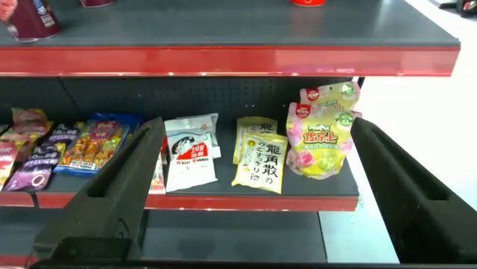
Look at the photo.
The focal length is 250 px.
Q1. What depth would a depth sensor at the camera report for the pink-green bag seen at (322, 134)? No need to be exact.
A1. 61 cm

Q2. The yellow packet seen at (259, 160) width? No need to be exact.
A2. 12 cm

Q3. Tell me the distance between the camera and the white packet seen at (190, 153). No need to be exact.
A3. 70 cm

